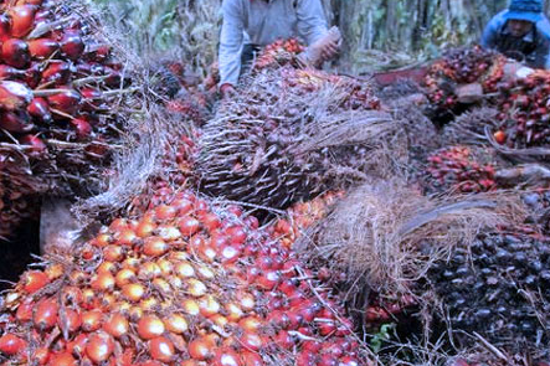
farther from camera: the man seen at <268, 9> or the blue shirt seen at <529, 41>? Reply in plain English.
The blue shirt, I'd say.
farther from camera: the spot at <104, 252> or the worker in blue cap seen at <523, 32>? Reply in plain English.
The worker in blue cap seen at <523, 32>, I'd say.
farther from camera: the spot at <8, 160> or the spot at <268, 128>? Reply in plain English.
The spot at <268, 128>, I'd say.
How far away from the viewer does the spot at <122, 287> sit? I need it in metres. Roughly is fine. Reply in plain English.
Its depth is about 1.3m.
